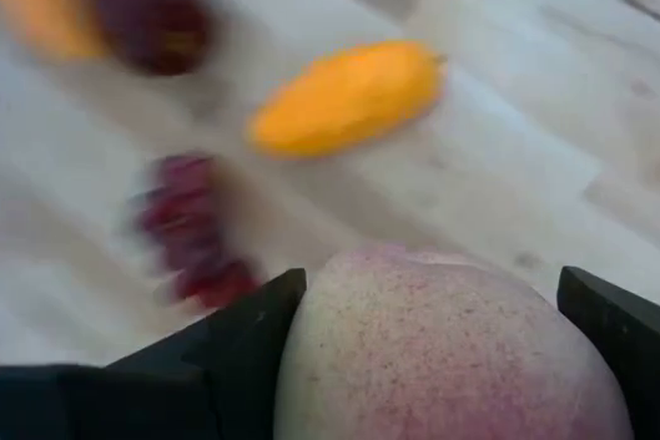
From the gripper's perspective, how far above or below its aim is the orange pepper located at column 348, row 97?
4.0 cm up

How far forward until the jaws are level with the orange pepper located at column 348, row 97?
Approximately 12.8 cm

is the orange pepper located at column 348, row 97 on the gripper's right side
No

